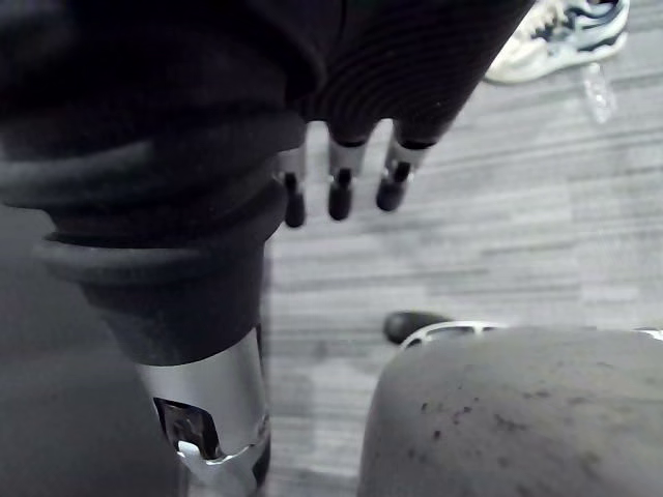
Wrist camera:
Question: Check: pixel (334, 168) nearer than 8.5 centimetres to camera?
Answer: no

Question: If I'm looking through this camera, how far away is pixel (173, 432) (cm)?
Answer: 7.4 centimetres, roughly.

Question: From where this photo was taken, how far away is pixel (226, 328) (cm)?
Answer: Pixel (226, 328) sits about 6.5 centimetres away.

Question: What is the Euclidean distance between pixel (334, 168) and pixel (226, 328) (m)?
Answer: roughly 0.094 metres

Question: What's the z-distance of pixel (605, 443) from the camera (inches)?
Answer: 2.4 inches or so.

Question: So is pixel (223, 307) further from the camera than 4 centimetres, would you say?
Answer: yes

